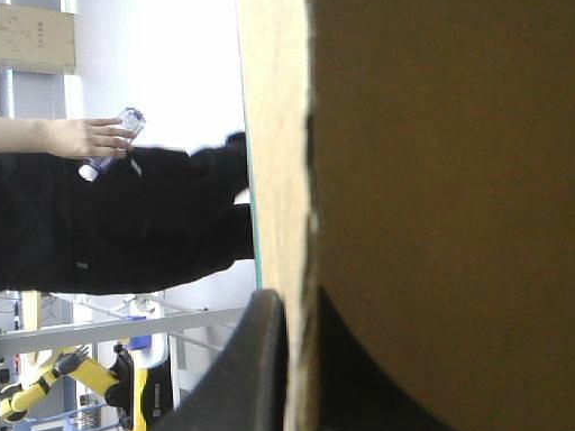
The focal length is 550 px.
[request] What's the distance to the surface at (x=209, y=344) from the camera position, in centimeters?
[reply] 255.7
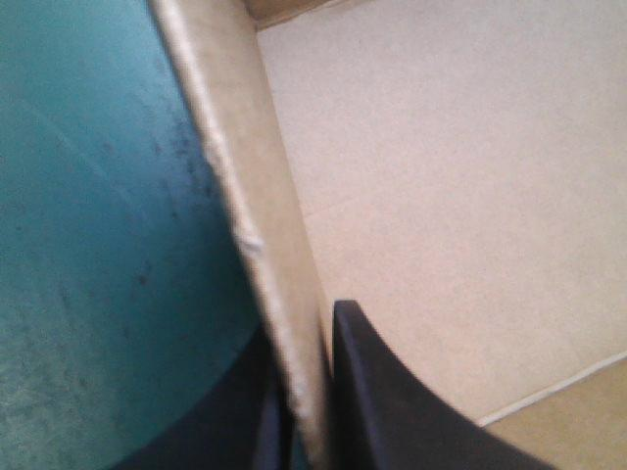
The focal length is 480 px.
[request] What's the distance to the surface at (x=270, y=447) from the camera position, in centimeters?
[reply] 6.3
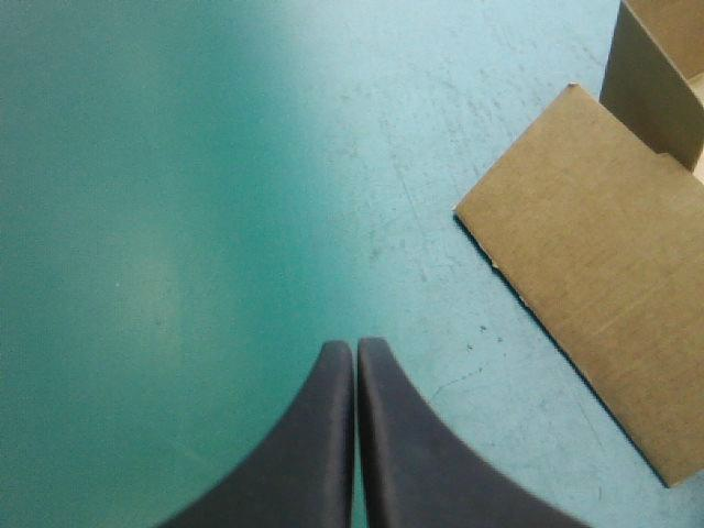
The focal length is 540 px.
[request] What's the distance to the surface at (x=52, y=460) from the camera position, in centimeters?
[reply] 29.1
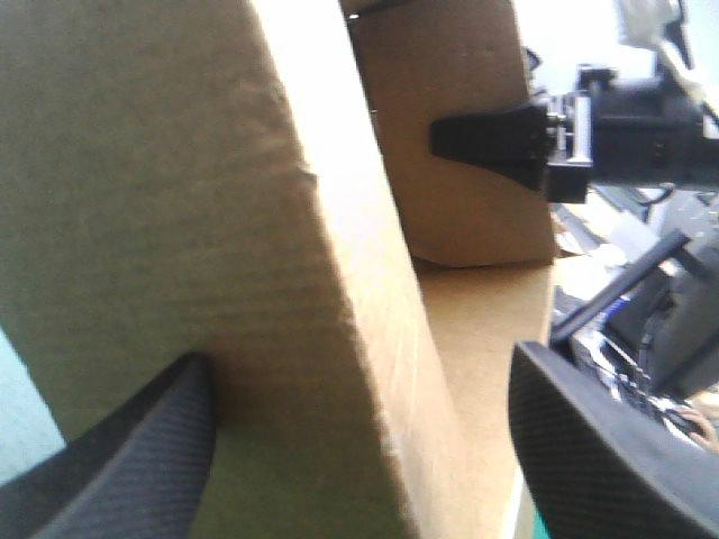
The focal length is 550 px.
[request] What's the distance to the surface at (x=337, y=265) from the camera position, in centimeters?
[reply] 10.1
